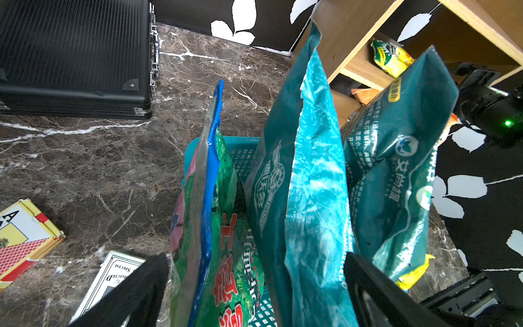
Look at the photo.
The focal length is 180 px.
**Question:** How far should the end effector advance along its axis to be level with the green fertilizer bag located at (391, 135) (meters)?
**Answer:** Around 0.103 meters forward.

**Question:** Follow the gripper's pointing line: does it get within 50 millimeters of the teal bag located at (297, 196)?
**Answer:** Yes

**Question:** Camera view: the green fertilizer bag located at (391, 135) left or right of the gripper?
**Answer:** Right, that's it.

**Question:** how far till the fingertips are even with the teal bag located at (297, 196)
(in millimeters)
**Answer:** Still 29 millimeters.

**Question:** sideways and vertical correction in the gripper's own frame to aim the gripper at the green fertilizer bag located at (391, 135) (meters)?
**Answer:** Move 0.129 meters right and 0.028 meters up.

